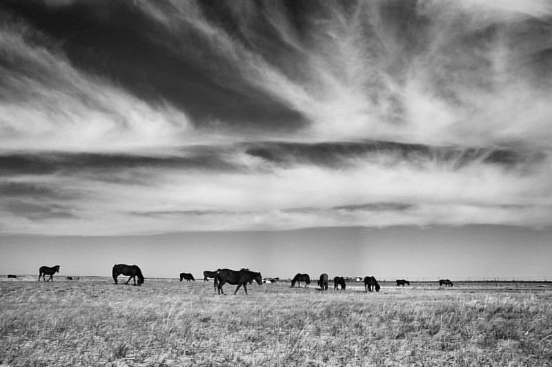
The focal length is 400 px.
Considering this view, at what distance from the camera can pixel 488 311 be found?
736 inches

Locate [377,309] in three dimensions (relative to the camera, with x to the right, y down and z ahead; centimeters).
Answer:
(499, 620, 1964)

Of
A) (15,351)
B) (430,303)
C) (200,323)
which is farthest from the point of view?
(430,303)

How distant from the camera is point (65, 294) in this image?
89.9ft

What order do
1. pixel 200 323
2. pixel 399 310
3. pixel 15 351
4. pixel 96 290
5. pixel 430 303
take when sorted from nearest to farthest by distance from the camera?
pixel 15 351 < pixel 200 323 < pixel 399 310 < pixel 430 303 < pixel 96 290

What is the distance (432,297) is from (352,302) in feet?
41.8

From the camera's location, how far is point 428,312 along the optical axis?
18.2 metres

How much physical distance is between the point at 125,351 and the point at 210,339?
2709 mm

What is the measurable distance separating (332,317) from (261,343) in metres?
5.91

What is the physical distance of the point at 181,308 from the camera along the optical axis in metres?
19.6

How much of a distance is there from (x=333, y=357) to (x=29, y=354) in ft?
26.4

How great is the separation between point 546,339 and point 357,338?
19.9 ft

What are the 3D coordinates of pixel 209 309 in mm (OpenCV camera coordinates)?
(-3267, 6196, 19641)

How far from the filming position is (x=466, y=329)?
14477 mm

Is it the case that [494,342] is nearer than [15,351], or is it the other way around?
[15,351]

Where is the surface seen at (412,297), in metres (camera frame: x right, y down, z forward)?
(11.32, 9.41, 33.09)

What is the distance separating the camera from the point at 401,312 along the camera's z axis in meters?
18.0

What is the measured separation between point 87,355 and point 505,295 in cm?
3538

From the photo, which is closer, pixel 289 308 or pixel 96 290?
pixel 289 308

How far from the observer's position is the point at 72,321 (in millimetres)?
15125

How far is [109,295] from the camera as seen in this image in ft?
92.1

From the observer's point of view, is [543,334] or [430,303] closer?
[543,334]

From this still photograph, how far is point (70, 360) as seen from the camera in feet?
33.1
